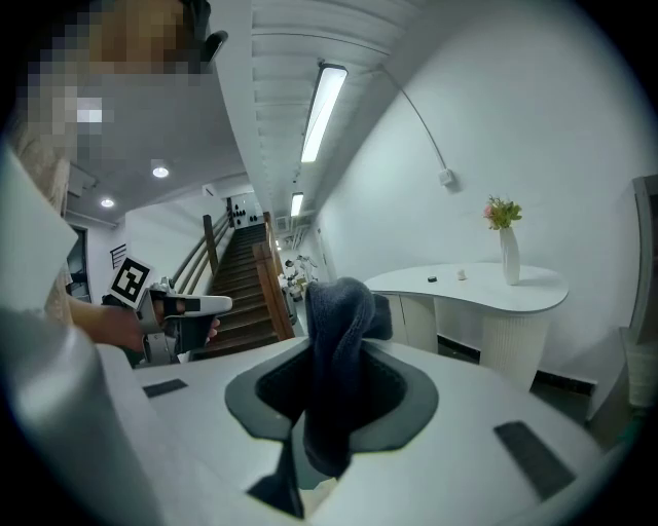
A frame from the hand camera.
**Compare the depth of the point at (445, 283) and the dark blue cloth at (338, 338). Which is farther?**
point at (445, 283)

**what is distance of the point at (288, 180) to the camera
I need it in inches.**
106.8

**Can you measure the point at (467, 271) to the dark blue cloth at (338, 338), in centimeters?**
96.8

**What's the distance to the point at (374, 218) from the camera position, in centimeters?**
176.2

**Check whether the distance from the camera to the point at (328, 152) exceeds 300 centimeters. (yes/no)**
no

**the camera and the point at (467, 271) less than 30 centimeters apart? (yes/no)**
no

